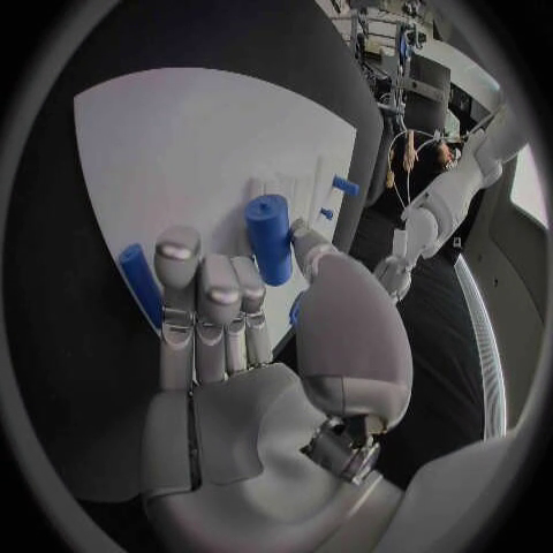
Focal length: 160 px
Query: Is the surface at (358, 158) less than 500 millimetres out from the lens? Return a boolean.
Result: true
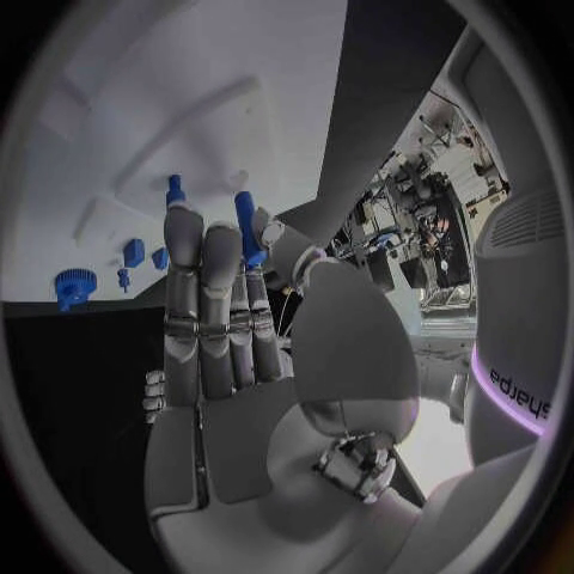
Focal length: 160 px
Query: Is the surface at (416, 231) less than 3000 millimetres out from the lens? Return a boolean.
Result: true
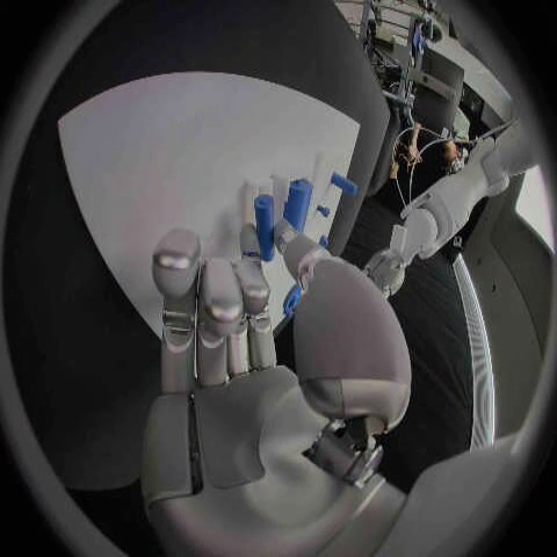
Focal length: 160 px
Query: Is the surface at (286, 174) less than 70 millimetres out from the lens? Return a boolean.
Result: false
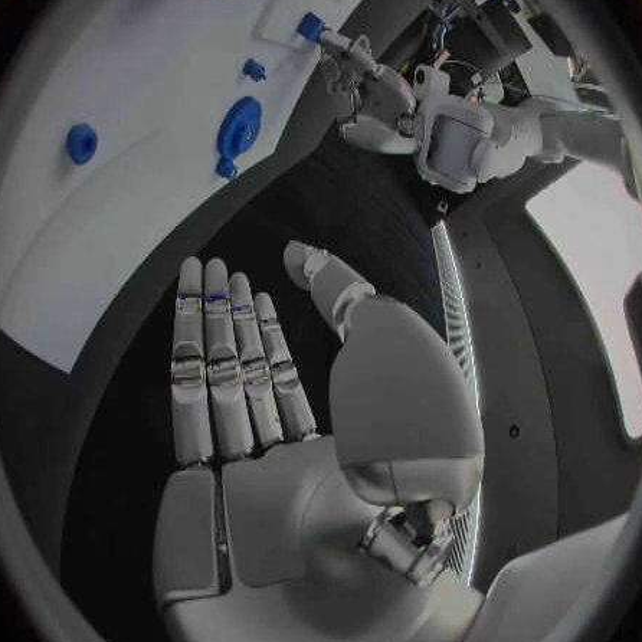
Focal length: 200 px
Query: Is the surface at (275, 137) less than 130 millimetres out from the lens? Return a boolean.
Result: false
